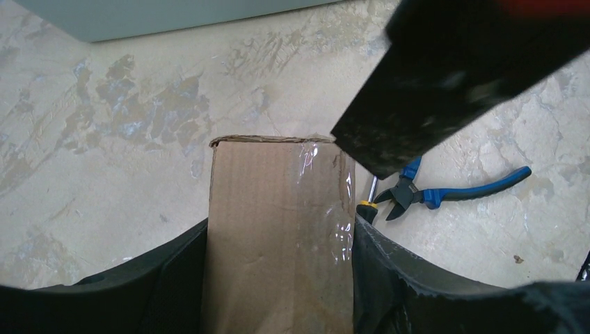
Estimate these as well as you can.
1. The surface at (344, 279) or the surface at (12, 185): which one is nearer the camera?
The surface at (344, 279).
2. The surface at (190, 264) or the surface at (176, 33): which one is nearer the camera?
The surface at (190, 264).
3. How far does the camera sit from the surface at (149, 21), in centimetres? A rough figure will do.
Approx. 32 centimeters.
